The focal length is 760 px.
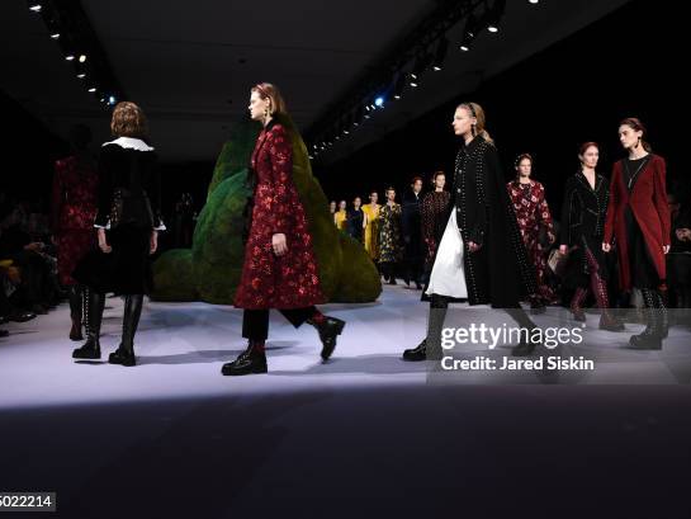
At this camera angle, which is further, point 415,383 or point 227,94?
point 227,94

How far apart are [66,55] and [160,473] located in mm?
8721

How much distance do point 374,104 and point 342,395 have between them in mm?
10537

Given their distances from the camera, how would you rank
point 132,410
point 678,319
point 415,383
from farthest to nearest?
point 678,319
point 415,383
point 132,410

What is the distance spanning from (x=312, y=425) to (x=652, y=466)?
4.03 feet

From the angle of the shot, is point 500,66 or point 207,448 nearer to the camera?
point 207,448

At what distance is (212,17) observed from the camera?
1004cm

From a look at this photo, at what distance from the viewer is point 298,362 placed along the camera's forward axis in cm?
452

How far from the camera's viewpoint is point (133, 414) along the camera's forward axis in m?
3.15

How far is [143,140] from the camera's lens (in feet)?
14.8

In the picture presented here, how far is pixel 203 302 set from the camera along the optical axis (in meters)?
8.66

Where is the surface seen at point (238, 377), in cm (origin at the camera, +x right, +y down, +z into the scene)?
(-56, 62, 399)

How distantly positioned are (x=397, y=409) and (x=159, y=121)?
1546 cm

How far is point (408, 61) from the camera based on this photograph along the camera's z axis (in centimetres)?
1243

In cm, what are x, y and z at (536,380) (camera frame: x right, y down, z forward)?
(99, 62, 392)

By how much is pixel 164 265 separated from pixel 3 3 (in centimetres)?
399

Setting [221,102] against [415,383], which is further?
[221,102]

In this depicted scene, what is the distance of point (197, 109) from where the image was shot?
16469 millimetres

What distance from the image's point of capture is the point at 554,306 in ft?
27.3

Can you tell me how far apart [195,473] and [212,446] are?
32 cm

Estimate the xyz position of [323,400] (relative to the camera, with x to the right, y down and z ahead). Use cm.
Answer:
(-10, 63, 343)

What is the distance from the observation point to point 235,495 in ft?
7.06

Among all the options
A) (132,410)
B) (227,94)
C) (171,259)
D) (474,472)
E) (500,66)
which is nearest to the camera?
(474,472)
